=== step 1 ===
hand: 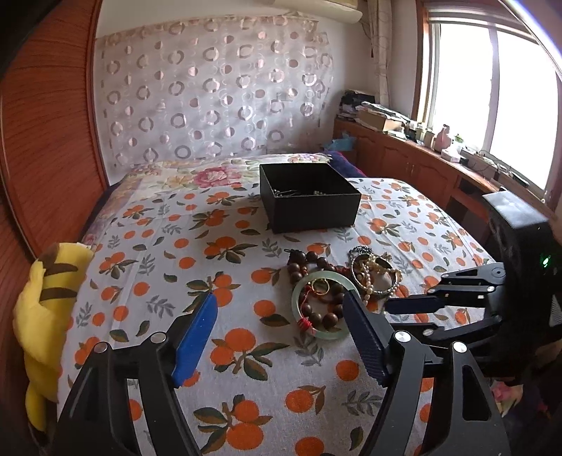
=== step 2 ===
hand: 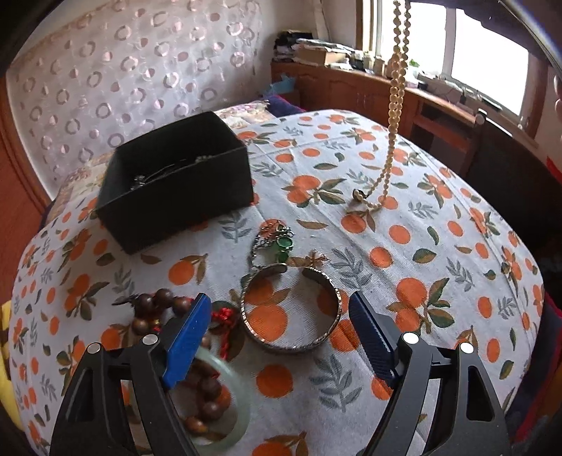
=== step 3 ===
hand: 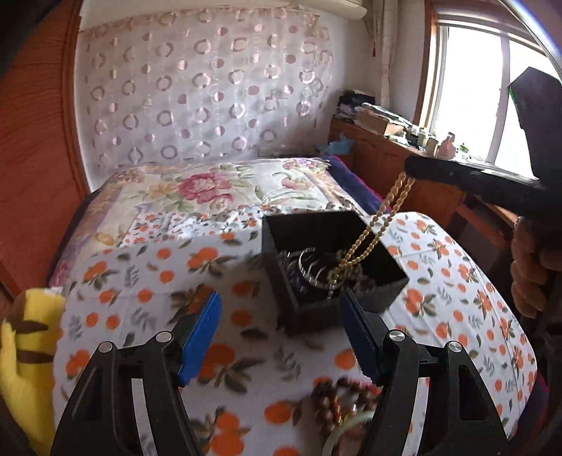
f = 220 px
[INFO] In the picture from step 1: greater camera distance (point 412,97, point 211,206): point 412,97
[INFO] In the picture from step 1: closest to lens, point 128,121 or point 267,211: point 267,211
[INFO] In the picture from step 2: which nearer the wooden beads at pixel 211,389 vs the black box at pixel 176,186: the wooden beads
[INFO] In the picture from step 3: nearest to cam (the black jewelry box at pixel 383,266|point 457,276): the black jewelry box at pixel 383,266
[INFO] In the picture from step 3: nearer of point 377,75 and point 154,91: point 154,91
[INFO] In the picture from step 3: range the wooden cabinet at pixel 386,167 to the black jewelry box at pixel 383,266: 5 ft
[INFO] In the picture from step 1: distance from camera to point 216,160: 4 ft
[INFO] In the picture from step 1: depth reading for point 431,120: 5 ft
